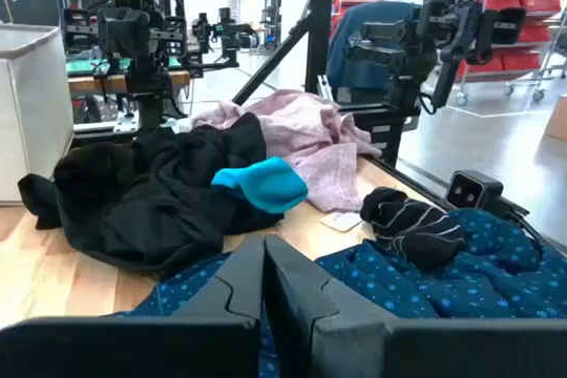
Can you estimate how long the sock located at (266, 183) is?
9.4 cm
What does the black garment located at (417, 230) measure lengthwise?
11.4 cm
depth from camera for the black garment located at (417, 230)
33.2 cm
